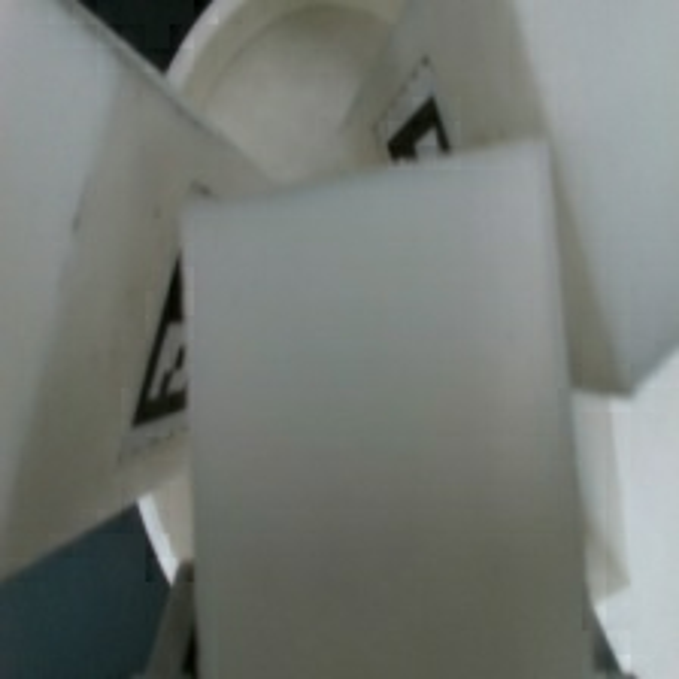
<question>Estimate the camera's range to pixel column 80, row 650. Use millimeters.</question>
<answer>148 mm.</answer>
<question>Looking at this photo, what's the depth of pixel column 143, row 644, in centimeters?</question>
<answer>14.8 cm.</answer>
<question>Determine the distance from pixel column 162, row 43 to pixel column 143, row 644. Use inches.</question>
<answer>4.0 in.</answer>
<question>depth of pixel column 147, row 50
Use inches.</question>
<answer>5.3 in.</answer>
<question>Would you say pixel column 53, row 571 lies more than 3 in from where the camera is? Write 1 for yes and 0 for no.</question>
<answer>1</answer>
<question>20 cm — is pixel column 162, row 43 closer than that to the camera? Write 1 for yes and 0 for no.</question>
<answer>1</answer>
